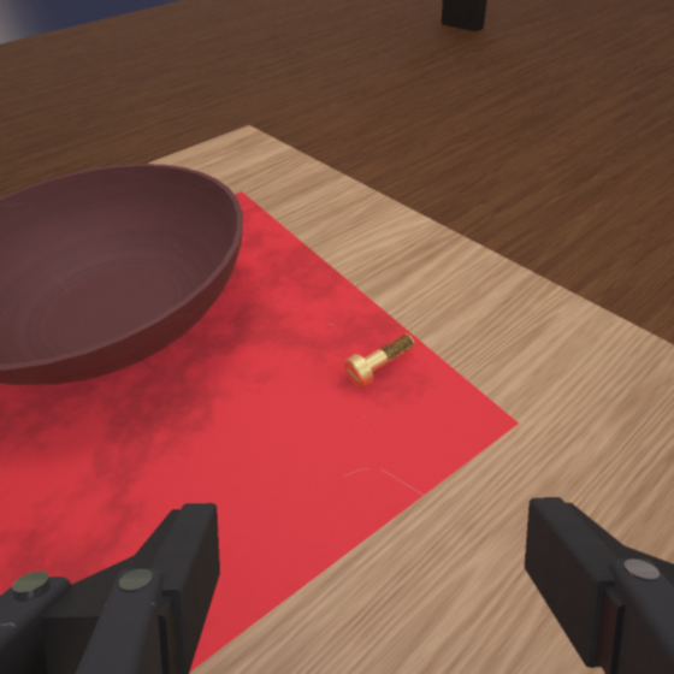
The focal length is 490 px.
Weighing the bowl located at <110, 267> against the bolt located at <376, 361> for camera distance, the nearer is the bolt.
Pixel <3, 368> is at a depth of 187 mm.
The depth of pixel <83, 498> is 200 mm.
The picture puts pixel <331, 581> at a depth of 171 mm.
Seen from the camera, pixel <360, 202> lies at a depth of 344 mm.
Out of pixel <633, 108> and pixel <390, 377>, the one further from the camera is pixel <633, 108>.
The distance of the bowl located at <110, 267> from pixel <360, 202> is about 171 mm.
